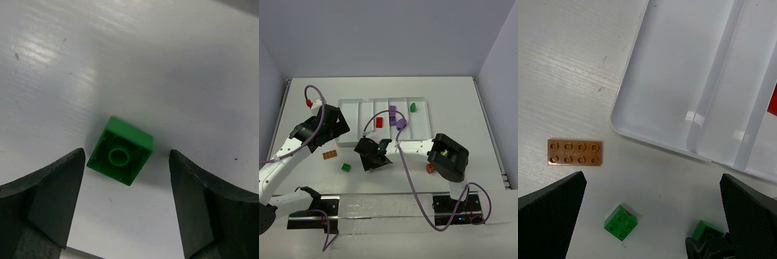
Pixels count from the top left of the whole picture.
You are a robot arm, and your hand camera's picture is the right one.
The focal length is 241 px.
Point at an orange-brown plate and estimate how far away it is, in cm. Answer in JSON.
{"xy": [574, 152], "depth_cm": 29.6}
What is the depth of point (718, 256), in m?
0.226
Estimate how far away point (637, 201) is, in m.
0.327
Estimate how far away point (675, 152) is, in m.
0.329
